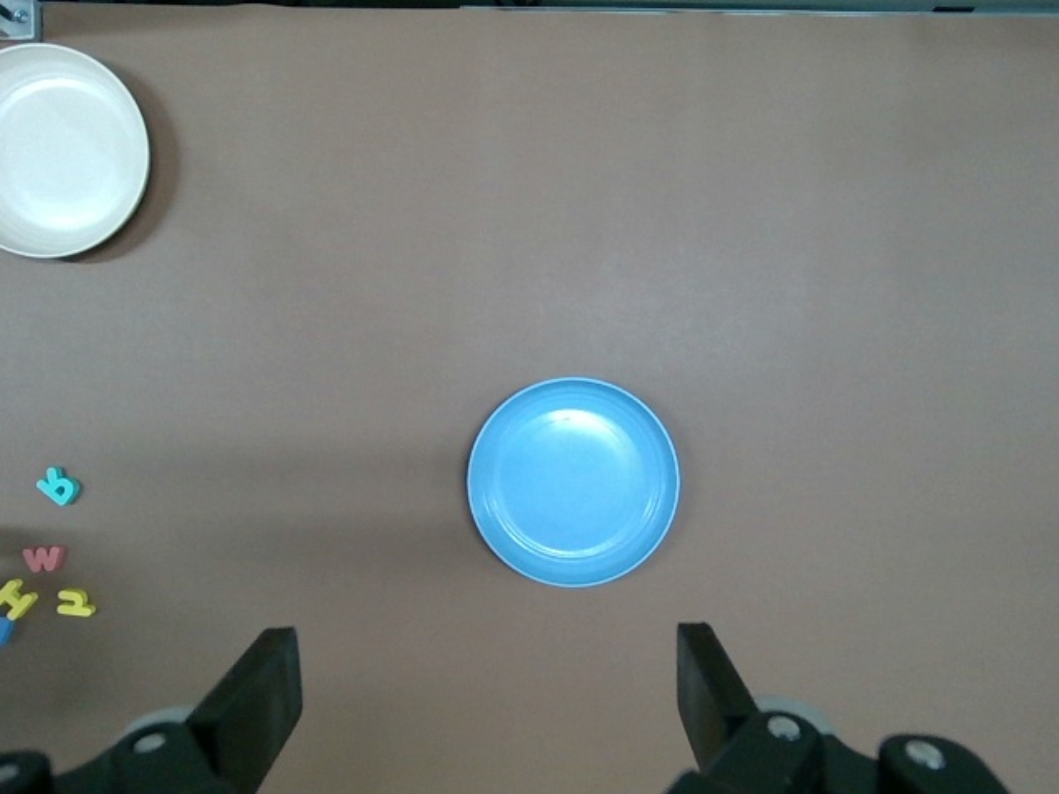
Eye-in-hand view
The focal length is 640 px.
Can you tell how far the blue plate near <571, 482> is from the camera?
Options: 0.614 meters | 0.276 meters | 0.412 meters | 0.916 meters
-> 0.614 meters
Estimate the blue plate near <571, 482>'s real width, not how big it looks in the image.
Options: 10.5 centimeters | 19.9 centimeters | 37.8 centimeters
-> 19.9 centimeters
